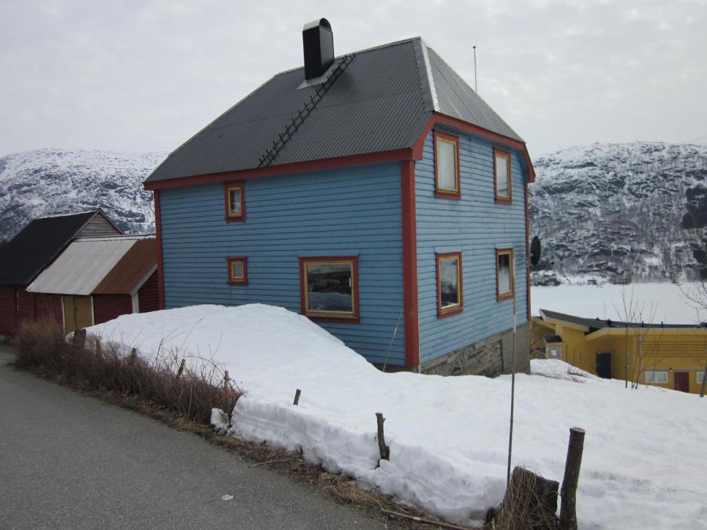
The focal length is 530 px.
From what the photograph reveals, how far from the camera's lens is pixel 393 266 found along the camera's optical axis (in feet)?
36.4

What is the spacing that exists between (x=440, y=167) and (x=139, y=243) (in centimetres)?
1242

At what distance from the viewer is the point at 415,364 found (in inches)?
433

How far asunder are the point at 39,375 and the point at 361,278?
717 centimetres

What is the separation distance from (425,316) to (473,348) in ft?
9.53

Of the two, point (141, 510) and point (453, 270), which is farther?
point (453, 270)

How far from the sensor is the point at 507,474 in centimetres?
477

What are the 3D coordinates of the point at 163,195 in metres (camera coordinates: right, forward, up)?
(-5.56, 15.56, 2.03)

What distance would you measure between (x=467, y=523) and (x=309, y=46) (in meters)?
13.7

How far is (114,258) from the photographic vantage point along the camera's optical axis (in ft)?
62.6

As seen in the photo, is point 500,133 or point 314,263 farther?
point 500,133

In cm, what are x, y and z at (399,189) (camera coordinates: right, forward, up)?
(94, 1094, 155)

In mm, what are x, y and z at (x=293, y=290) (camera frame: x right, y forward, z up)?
(-1449, 12766, -621)

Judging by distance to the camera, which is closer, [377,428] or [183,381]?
[377,428]

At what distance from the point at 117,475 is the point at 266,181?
8.46 meters

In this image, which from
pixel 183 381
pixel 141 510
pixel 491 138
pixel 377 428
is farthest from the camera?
pixel 491 138

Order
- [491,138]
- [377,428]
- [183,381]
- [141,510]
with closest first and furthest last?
[141,510] → [377,428] → [183,381] → [491,138]

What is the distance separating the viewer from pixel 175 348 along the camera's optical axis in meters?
9.89

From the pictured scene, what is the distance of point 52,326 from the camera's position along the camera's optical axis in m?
12.0

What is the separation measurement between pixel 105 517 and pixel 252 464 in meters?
1.65

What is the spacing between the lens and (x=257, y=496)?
5.38m

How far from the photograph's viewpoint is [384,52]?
1442cm

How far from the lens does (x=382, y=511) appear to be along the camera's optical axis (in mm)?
4996
